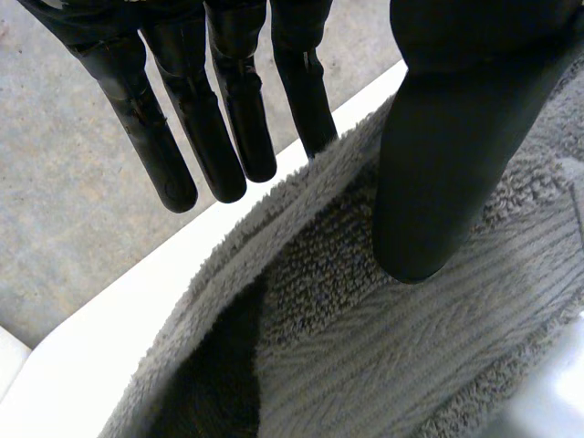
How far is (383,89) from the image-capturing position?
0.660 metres

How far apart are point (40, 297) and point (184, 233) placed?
0.895 feet

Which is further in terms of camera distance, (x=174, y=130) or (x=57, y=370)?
(x=174, y=130)

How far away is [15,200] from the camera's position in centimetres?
58.4

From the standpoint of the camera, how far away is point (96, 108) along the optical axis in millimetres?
601

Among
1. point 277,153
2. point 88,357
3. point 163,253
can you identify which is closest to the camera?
point 88,357

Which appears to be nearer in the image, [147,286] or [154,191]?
[147,286]

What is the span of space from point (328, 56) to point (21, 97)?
0.550 metres

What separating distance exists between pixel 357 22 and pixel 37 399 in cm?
82.5

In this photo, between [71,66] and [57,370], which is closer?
[57,370]

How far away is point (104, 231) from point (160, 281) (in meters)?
0.217

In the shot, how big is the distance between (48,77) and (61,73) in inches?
0.77

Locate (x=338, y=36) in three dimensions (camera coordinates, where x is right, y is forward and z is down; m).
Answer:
(0.093, 0.731, -0.382)

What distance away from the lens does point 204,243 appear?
0.524 m

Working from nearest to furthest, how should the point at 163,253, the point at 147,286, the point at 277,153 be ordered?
the point at 147,286
the point at 163,253
the point at 277,153

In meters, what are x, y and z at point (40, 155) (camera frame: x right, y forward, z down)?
(-0.416, 0.585, -0.110)

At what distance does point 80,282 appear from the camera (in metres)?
0.643

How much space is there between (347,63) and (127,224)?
0.544 meters

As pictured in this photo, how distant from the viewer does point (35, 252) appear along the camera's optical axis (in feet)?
1.997

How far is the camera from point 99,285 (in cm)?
65.4

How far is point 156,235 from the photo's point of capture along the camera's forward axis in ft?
2.215

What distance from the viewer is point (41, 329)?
63.2cm

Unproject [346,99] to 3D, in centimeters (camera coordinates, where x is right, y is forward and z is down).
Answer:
(11.4, 76.1, -26.0)
